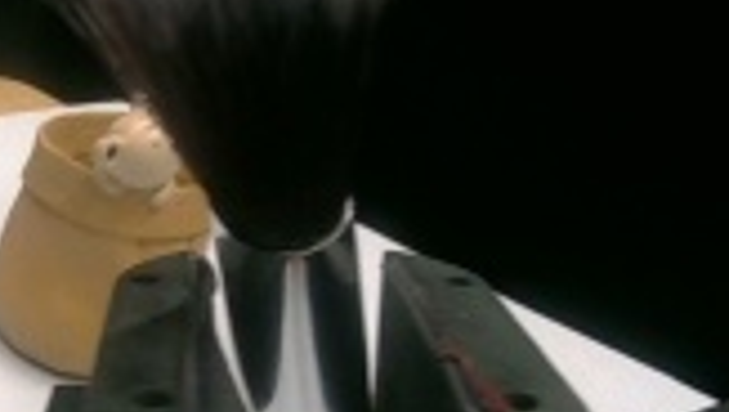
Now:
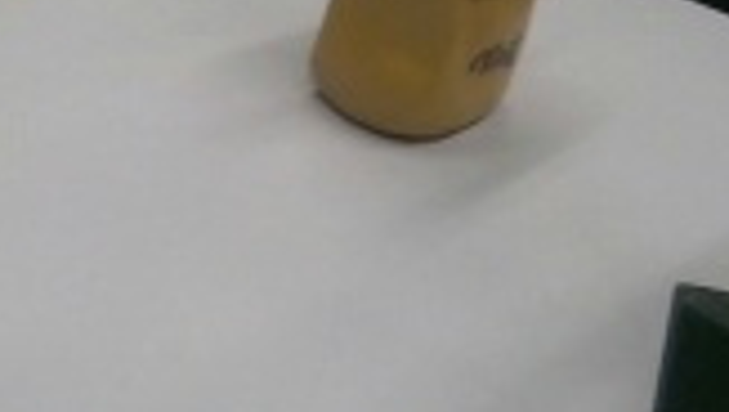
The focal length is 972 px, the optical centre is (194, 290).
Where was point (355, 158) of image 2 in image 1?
[18, 399]
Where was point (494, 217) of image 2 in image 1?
out of view
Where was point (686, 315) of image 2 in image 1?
on the gripper
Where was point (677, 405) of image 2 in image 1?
on the gripper
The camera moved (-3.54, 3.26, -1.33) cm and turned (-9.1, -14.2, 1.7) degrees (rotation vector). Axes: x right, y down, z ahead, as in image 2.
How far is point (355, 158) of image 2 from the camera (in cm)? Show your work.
Same point in image 1: (18, 399)
Lens distortion: small
With the camera's turn undone = (18, 399) rotated by (9.1, 14.2, -1.7) degrees = (263, 244)
Shift in x = 263 - 355 = -92 px
Pixels from centre = 263 - 194 = 69 px
Depth = (focal length * move right - pixels from centre * move ahead) / shift = (972 * (-3.54) - 69 * (-1.33)) / (-92) = (-3440.88 - (-91.77)) / (-92) = -3349.11 / (-92) = 36.4 cm
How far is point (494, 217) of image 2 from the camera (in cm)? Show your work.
Same point in image 1: out of view, so can't triangulate
Depth by eye ~ 33.6 cm
